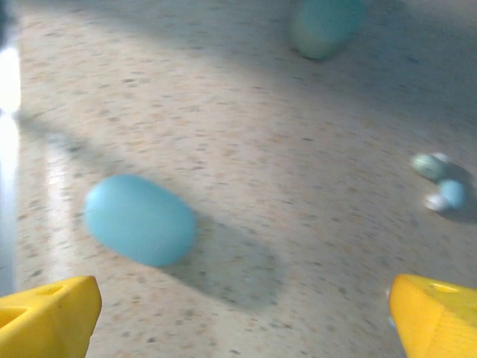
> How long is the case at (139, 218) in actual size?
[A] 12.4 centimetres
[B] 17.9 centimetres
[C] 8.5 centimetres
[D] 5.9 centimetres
D
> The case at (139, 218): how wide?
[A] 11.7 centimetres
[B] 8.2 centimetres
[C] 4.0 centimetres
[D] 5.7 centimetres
C
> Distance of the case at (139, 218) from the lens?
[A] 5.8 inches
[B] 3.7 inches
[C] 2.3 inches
A
